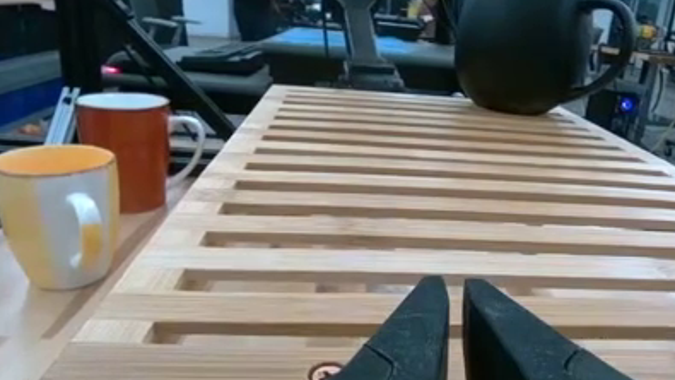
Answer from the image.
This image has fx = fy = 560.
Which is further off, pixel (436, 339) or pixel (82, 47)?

pixel (82, 47)

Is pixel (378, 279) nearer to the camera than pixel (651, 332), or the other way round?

pixel (651, 332)

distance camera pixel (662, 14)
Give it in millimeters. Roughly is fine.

4361

